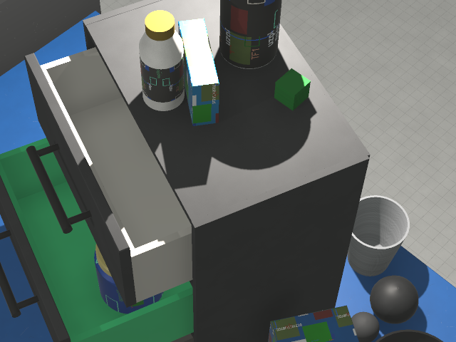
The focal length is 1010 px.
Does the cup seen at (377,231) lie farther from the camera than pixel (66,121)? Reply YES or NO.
YES

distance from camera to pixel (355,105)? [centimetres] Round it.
roughly 275cm

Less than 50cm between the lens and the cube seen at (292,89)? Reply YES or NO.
NO

